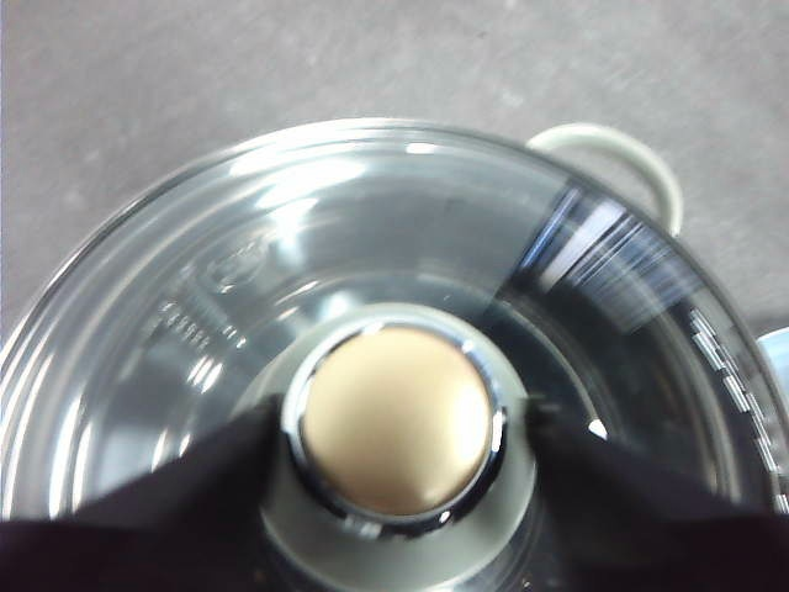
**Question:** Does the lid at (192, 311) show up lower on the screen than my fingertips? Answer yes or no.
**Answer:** No

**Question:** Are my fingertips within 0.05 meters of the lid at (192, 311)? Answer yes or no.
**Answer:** No

